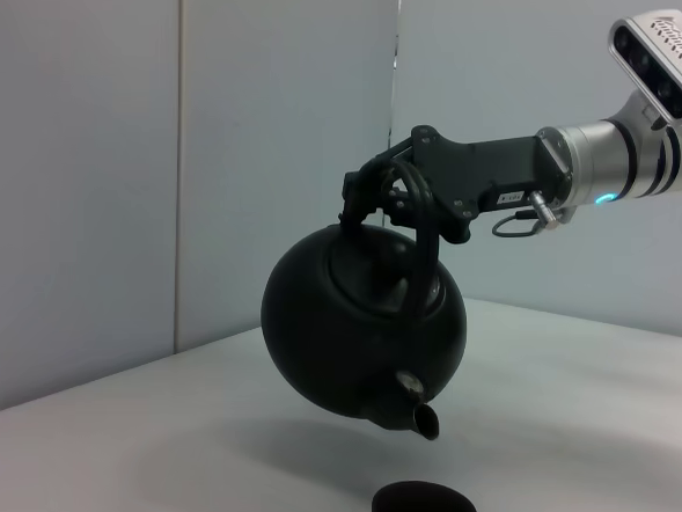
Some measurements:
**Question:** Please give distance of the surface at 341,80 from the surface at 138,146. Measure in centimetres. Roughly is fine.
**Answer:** 31 cm.

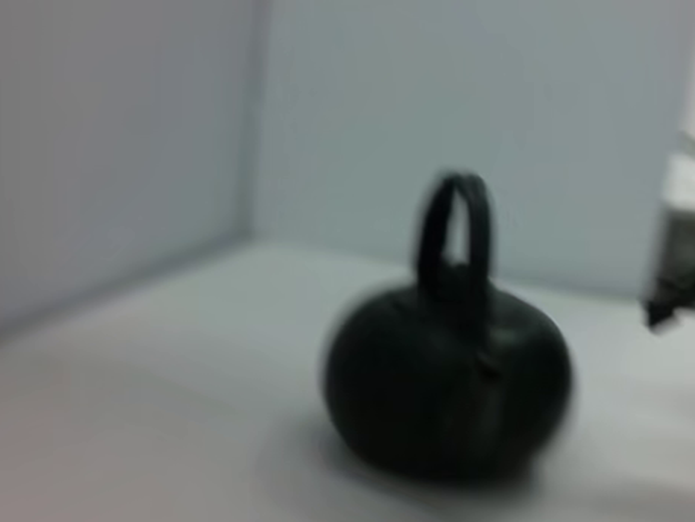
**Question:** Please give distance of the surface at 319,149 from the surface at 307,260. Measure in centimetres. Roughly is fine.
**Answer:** 11 cm.

